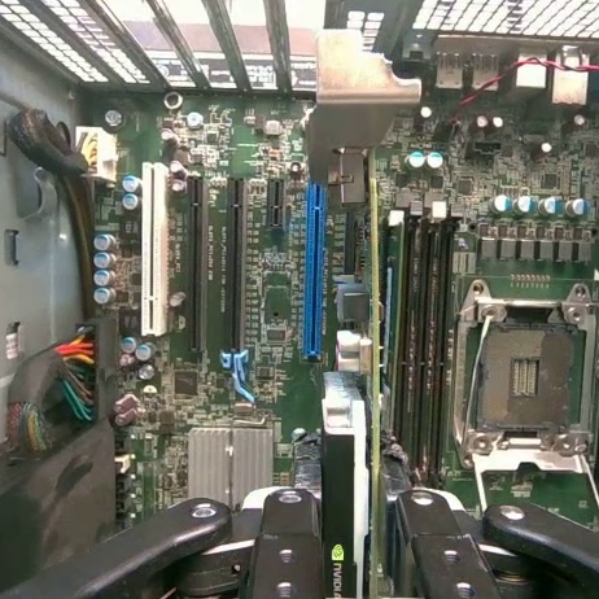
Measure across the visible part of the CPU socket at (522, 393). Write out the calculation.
Actual size ≈ 7.6 cm
Opposite edges: (455, 392), (592, 396)
Size in the image = √((592 − 455)² + (396 − 392)²) = 137 px
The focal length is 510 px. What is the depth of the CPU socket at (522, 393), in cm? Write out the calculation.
Distance from the camera = focal length × actual size / size in the image = 510 × 7.6 / 137 = 28.3 cm
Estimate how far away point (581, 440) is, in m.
0.278
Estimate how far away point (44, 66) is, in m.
0.225
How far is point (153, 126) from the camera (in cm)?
26.2
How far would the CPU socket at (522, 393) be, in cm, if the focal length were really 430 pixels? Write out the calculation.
Distance from the camera = focal length × actual size / size in the image = 430 × 7.6 / 137 = 23.9 cm
